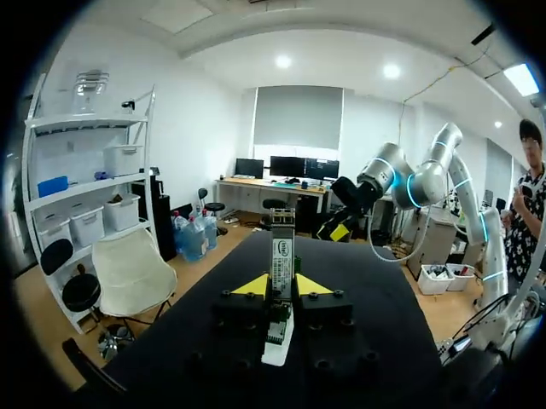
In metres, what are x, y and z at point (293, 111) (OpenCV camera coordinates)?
(0.230, -1.779, 2.939)

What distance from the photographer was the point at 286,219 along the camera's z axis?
0.11m

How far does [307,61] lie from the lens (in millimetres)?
1826

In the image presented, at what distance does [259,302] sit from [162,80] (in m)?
2.57

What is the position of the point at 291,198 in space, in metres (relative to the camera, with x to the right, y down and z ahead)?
(0.179, -0.183, 3.211)

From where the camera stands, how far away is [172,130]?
1.88 meters

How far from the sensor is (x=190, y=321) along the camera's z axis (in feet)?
1.05

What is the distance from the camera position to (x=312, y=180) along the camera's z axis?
301.6 centimetres

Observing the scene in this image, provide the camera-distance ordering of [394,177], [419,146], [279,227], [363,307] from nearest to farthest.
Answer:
1. [279,227]
2. [363,307]
3. [394,177]
4. [419,146]

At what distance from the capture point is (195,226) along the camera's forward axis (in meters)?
1.80

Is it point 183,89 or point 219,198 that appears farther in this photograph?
point 219,198

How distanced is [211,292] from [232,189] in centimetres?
317.0

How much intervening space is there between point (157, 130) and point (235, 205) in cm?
227.0

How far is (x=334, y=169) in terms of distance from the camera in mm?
2831

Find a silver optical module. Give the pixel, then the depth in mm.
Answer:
[281, 252], 110 mm

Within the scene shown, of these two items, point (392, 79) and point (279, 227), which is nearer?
point (279, 227)

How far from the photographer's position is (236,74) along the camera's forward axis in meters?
2.33

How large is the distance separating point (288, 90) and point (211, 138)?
5.558 ft
